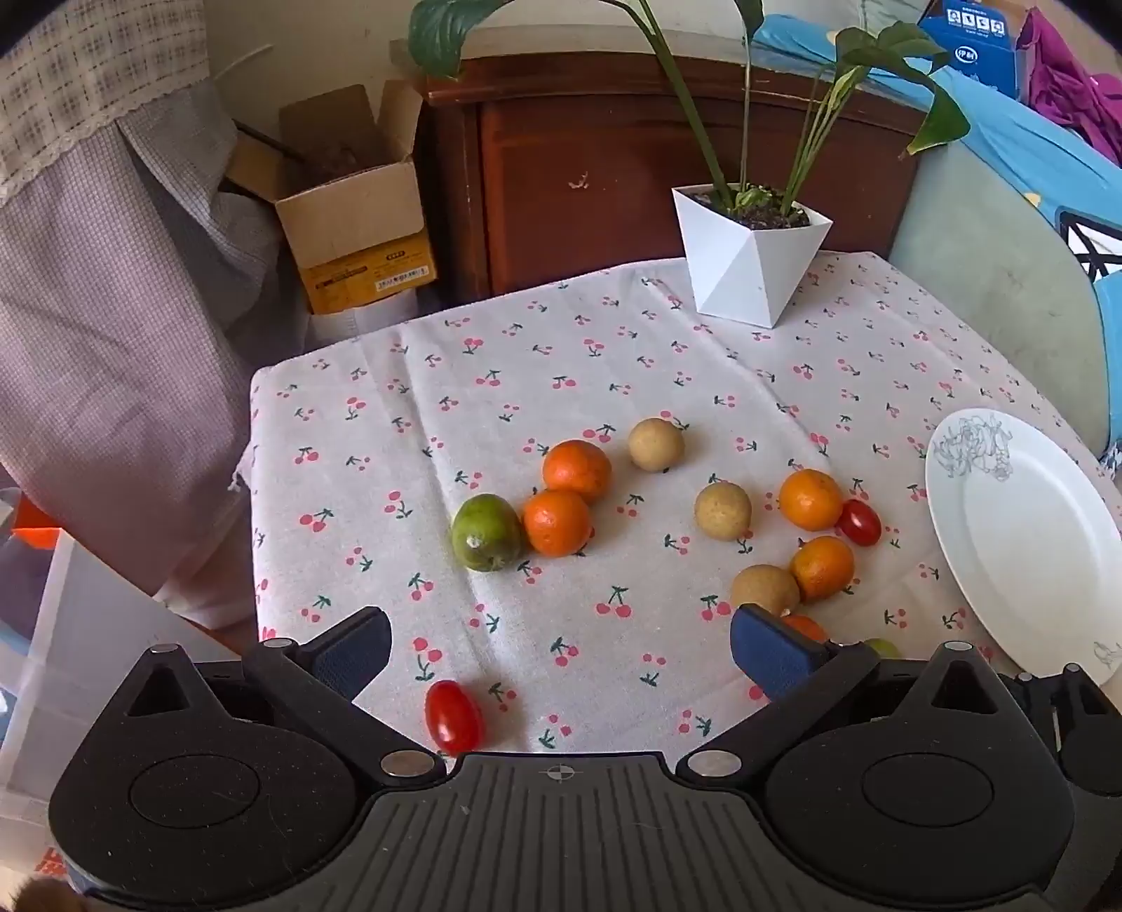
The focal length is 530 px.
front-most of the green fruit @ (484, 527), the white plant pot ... green fruit
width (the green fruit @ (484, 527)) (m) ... 0.030
